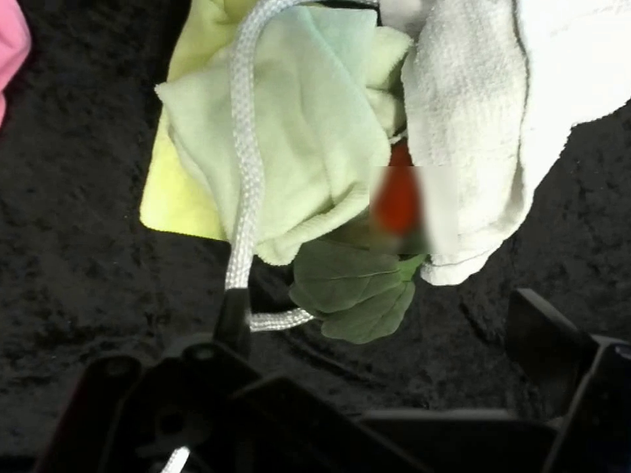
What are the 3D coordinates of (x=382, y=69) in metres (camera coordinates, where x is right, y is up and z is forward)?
(0.041, 0.101, 0.296)

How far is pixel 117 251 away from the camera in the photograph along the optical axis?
0.351m

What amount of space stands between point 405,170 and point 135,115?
0.181 m

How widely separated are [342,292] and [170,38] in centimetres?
20.1

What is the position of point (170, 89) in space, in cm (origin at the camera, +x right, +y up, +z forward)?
(-8.2, 8.3, 27.0)

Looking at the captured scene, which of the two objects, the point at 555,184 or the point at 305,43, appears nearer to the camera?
the point at 305,43

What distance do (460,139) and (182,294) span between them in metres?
0.234

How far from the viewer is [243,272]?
0.293 metres

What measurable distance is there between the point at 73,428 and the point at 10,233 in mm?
297

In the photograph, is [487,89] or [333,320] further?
[333,320]

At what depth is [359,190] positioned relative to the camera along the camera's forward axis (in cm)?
28.7

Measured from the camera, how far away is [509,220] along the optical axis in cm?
30.4

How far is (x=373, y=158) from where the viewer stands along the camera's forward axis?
279 millimetres

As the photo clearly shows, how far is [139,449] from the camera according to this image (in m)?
0.108

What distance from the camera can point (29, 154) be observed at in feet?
1.022

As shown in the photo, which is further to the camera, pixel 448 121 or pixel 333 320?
pixel 333 320

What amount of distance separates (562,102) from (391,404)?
1.011 feet

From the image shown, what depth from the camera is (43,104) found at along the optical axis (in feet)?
0.992

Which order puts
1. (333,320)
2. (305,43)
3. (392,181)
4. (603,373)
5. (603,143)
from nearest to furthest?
(603,373)
(305,43)
(392,181)
(333,320)
(603,143)

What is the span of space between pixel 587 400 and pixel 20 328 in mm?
380

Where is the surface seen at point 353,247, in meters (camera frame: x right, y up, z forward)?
(0.025, -0.008, 0.319)

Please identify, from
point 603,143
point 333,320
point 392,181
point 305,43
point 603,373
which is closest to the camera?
point 603,373

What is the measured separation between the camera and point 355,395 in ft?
1.496
